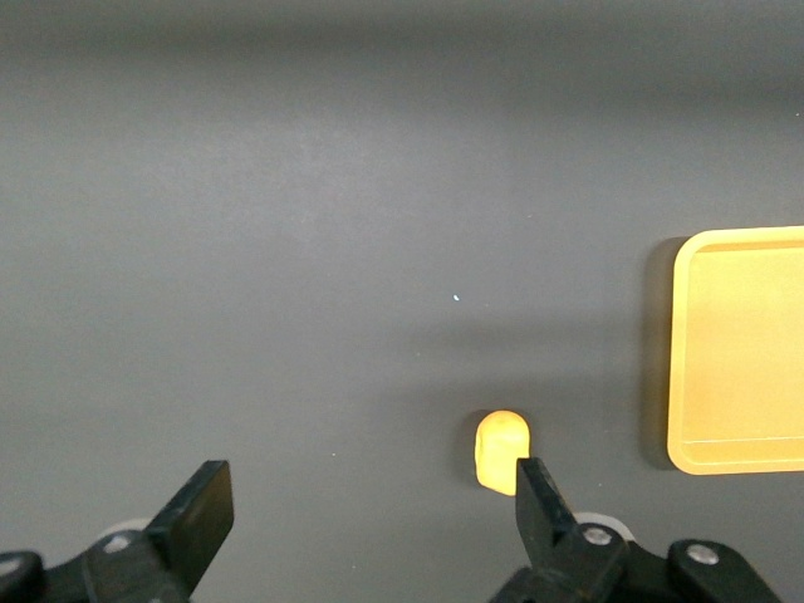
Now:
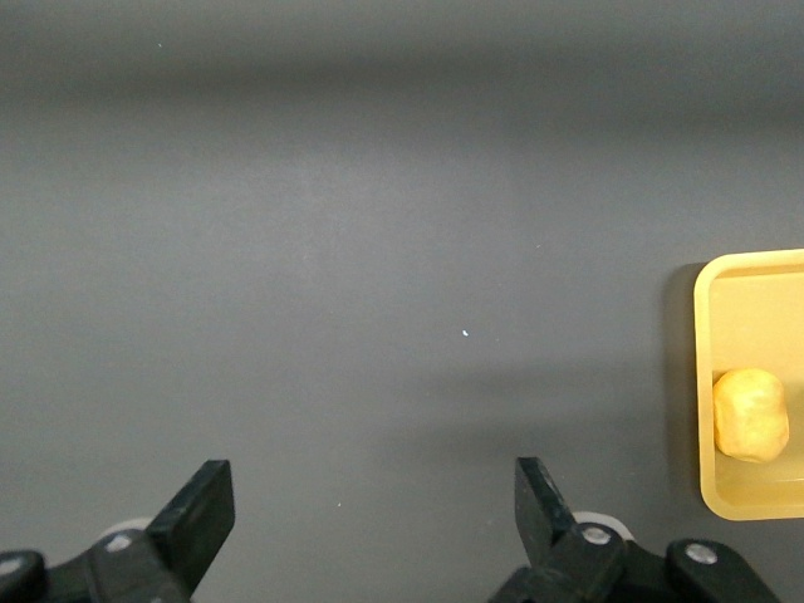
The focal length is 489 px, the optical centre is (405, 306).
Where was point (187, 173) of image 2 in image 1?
[187, 134]
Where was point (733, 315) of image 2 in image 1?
[709, 287]
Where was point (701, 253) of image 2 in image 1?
[684, 227]
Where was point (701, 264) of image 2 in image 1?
[683, 238]
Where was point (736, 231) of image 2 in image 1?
[719, 207]
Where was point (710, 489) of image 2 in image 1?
[676, 446]
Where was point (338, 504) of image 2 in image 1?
[333, 454]
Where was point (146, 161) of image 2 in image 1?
[145, 120]
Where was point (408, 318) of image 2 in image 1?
[402, 282]
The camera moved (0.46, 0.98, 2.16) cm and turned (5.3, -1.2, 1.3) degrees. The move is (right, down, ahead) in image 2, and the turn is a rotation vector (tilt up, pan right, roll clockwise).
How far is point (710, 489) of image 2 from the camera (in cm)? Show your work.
Match in image 1: (676, 446)
Lens distortion: small
Without the rotation = (676, 446) rotated by (-5.3, 1.2, -1.3) degrees = (702, 492)
Parallax in x = 702 - 710 = -8 px, too small to triangulate
Depth: about 47.1 cm
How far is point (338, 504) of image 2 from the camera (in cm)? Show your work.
Match in image 1: (333, 454)
Lens distortion: small
Without the rotation = (333, 454) rotated by (-5.3, 1.2, -1.3) degrees = (345, 506)
Parallax in x = 345 - 338 = 7 px, too small to triangulate
Depth: about 51.1 cm
